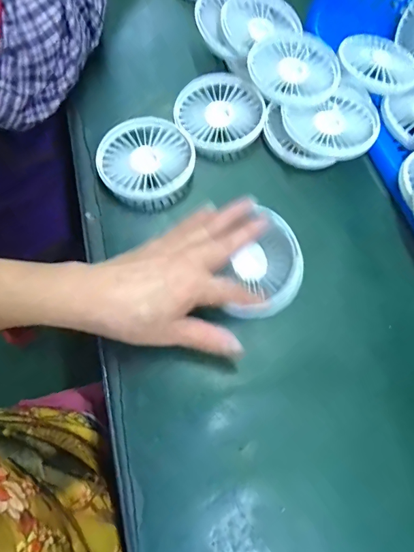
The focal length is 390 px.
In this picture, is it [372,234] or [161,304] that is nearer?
[161,304]

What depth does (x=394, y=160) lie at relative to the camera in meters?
0.38

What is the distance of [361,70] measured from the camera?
1.306ft

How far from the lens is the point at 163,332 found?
11.04 inches

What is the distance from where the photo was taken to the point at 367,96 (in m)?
0.39

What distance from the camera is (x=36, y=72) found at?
0.33m

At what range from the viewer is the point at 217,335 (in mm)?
292

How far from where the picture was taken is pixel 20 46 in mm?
314

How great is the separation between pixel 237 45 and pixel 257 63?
36 millimetres

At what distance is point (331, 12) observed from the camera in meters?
0.43

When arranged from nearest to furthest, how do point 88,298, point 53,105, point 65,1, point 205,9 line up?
point 88,298, point 65,1, point 53,105, point 205,9

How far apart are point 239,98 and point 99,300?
25.8 centimetres

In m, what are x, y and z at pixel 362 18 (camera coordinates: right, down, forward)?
(0.174, -0.289, 0.442)

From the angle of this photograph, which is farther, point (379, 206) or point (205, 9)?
point (205, 9)

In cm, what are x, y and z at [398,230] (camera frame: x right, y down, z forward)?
(17.7, -4.3, 36.5)

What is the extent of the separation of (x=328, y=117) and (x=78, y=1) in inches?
10.08

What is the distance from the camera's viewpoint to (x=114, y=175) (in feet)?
1.19

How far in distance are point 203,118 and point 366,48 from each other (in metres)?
0.20

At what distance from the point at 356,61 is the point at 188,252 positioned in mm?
287

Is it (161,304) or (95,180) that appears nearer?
(161,304)

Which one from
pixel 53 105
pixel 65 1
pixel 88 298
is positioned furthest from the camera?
pixel 53 105

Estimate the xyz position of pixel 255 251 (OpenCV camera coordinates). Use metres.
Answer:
(0.042, -0.021, 0.338)

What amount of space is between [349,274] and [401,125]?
0.16m
